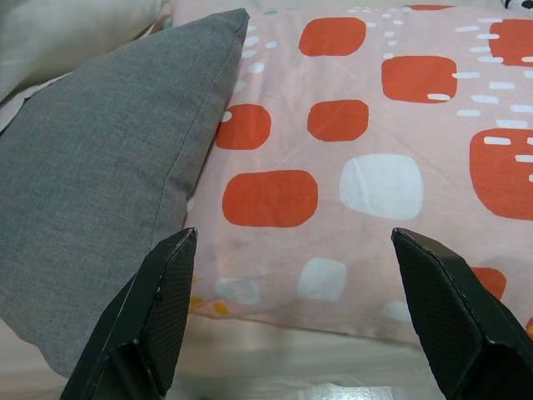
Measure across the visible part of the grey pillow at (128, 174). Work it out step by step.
Actual size ≈ 15.3 cm
Opposite edges: (30, 99), (183, 216)
Size in pixels = √((183 - 30)² + (216 - 99)²) = 193 px
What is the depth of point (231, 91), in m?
0.29
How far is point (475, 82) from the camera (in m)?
0.26
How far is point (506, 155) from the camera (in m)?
0.23
